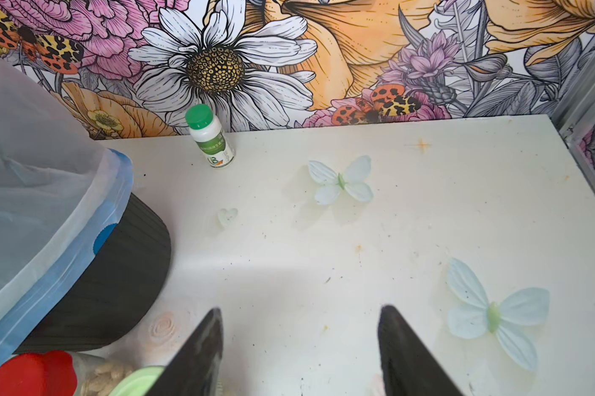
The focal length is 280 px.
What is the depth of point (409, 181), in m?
0.435
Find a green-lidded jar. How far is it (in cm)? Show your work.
Location: (202, 121)
Edge pixels: (191, 107), (228, 163)
Span in the image = √((228 - 191)² + (163 - 107)²) = 67 px
Physical span ≈ 10.9 cm
Depth = focal length × physical span / span in the image = 280 × 10.9 / 67 = 45.6 cm
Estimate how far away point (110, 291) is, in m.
0.317
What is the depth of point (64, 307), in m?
0.274
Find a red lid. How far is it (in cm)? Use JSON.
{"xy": [35, 376], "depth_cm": 23.7}
